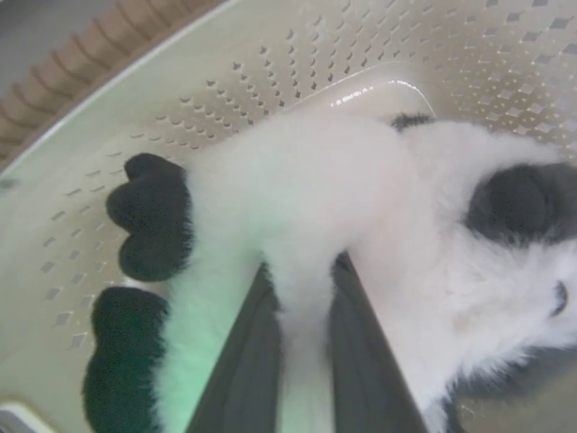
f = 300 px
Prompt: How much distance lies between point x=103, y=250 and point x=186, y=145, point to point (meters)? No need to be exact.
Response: approximately 0.08 m

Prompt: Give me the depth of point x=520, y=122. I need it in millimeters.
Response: approximately 178 mm

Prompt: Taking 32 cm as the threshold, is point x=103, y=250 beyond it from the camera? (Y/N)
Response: N

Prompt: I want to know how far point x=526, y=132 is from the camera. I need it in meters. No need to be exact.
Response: approximately 0.18 m

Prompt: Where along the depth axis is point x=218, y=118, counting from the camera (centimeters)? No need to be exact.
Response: approximately 17 cm

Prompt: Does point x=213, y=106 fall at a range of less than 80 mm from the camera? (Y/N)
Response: N

